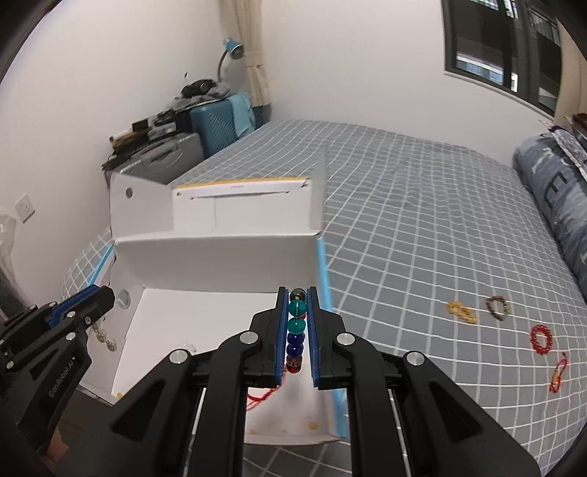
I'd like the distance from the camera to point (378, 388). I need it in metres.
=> 0.053 metres.
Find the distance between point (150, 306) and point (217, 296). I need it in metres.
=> 0.134 metres.
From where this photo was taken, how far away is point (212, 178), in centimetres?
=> 75.1 centimetres.
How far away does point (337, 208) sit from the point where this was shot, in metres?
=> 0.572 metres.
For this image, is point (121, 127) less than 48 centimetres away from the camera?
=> No.
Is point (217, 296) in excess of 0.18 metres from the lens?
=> Yes.
